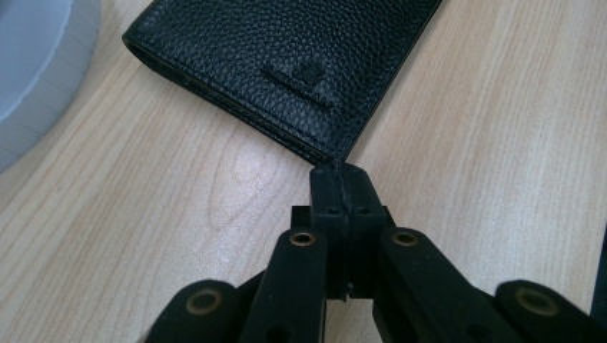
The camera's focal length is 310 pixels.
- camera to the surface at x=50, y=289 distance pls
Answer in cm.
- 10.4 cm
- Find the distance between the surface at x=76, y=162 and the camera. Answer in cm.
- 11.6 cm
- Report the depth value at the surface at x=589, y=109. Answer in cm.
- 12.6 cm
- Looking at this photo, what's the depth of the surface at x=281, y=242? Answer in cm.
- 7.2 cm
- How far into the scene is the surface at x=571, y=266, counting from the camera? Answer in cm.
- 11.0 cm
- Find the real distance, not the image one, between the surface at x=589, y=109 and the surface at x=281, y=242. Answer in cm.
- 13.9 cm
